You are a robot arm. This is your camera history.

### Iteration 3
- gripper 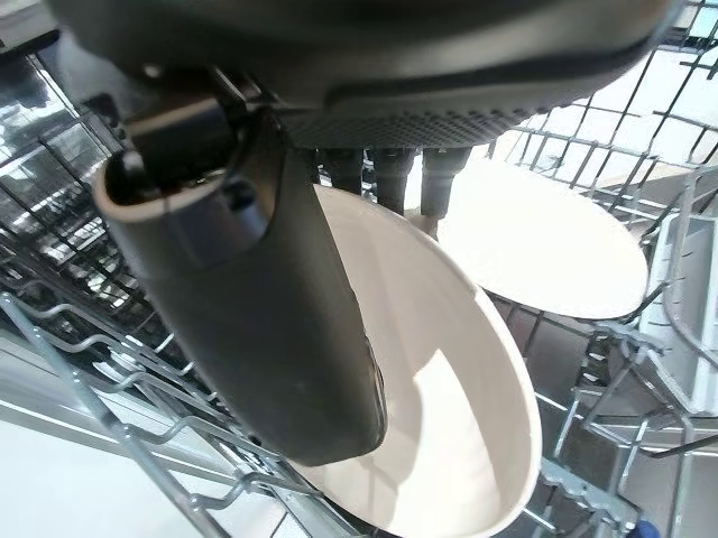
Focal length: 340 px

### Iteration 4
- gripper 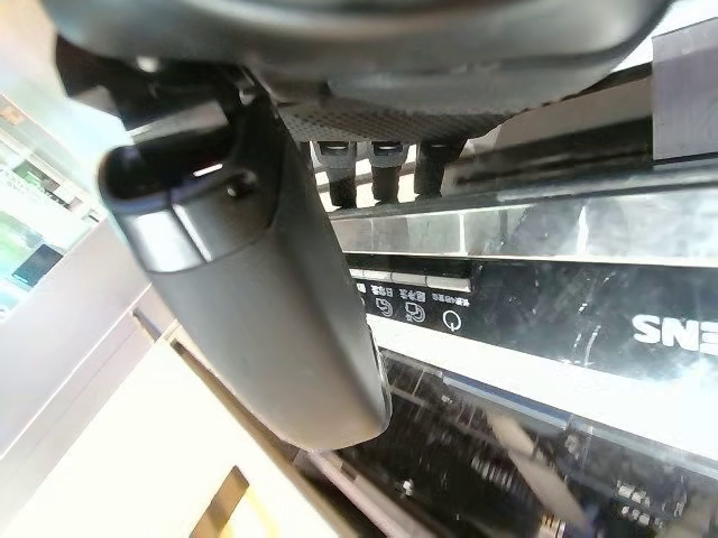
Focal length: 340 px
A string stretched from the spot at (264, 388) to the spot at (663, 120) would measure 0.130 metres.
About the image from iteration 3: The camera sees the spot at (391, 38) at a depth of 0.045 metres.
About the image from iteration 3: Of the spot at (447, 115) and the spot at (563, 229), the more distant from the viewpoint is the spot at (563, 229).
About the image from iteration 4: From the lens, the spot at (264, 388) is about 0.091 metres away.
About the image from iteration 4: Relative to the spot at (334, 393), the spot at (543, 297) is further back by 0.028 metres.
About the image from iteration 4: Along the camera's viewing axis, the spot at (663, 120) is 0.092 metres out.
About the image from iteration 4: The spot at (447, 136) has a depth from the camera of 0.086 metres.
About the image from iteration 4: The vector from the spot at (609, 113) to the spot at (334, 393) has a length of 0.120 metres.
